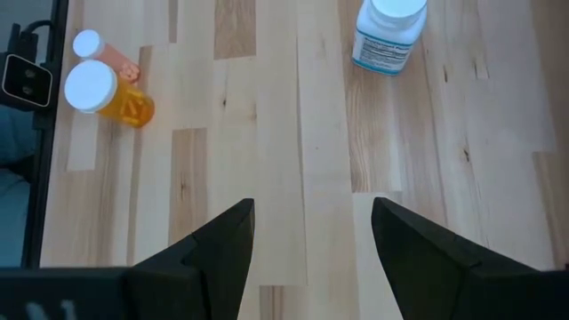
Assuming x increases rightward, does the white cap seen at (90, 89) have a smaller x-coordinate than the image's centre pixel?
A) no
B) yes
B) yes
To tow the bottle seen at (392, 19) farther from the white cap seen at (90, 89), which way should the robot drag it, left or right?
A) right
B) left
A) right
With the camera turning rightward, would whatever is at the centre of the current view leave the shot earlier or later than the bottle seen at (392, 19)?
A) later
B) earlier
B) earlier
